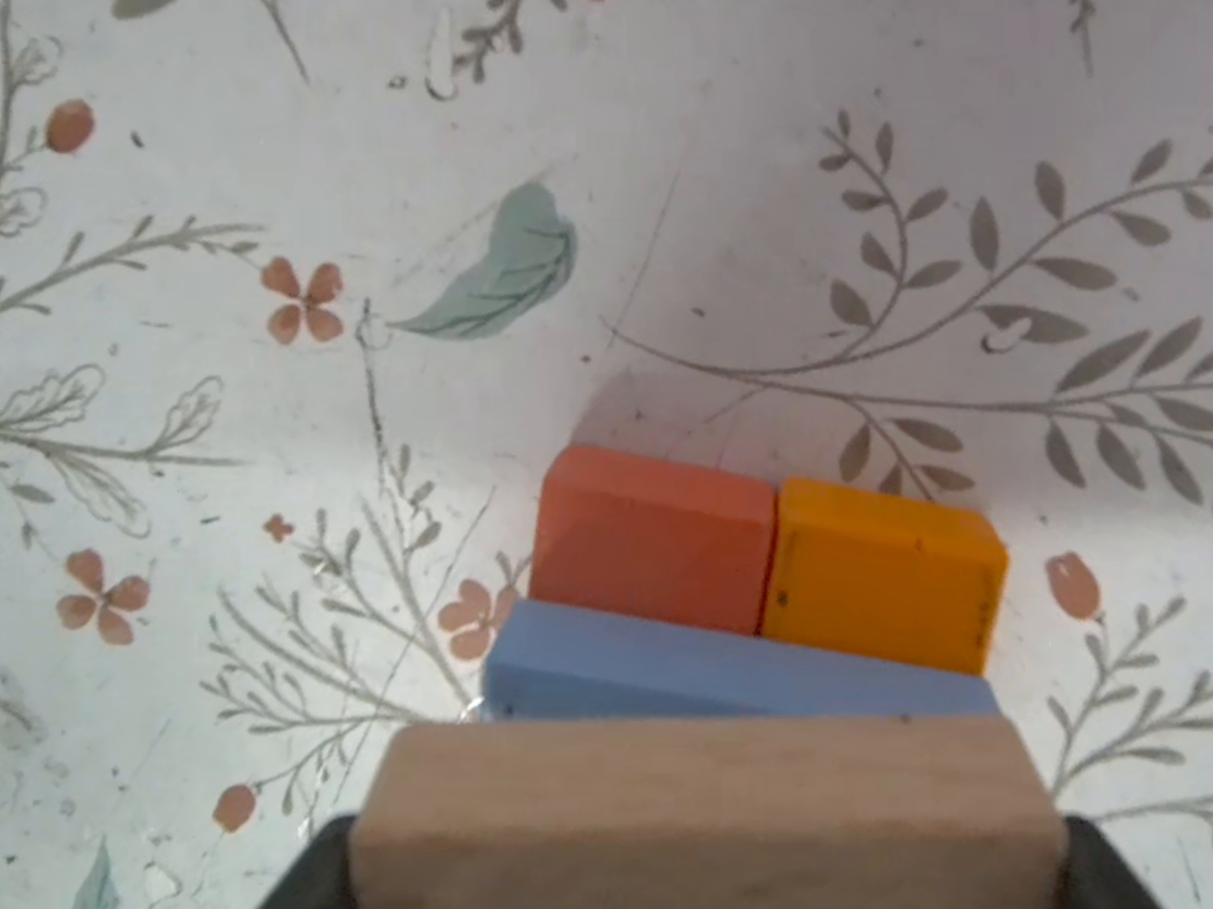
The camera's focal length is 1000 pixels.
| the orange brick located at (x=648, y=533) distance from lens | 12 cm |
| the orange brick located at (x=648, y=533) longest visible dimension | 3 cm |
